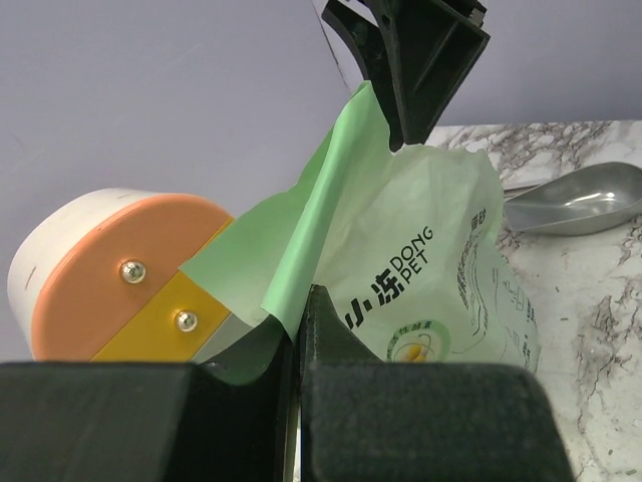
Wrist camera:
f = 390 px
- Say the depth of the point at (165, 136). (Unit: mm) Digits only.
= 580
- In three-dimensional space, how far apart are the point at (536, 77) and the point at (530, 265), in mm? Digits only.
= 337
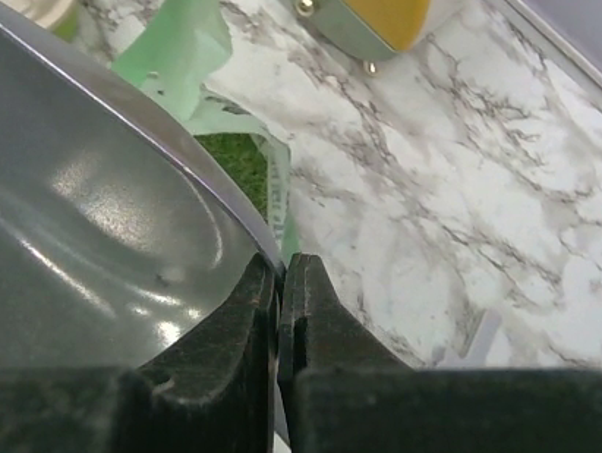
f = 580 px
- Say the depth of the point at (434, 421). (Unit: mm) Digits only.
= 33
- In three-dimensional space, how far apart are the point at (394, 154) and the point at (286, 292), in mm? Digits only.
= 495
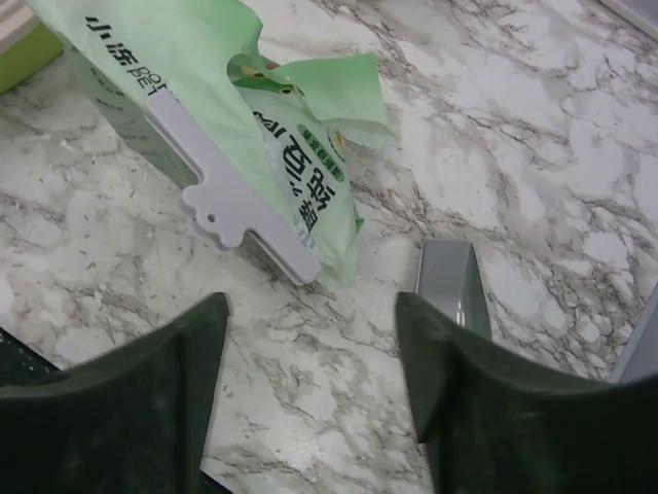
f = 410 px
- Say the depth of the point at (114, 72). (Unit: mm) Digits only.
= 227
- In three-dimensional space, how far apart are the point at (28, 284) and the point at (60, 214), in mm? Digits only.
= 74
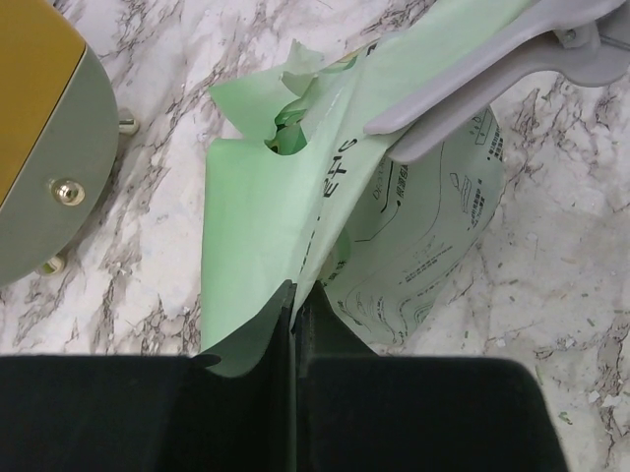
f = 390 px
- Say the depth of the point at (416, 407). (Unit: mm) Digits only.
= 31
- In three-dimensional space, how far apart are the point at (367, 167) and the point at (1, 240), in mm? Digits only.
= 311
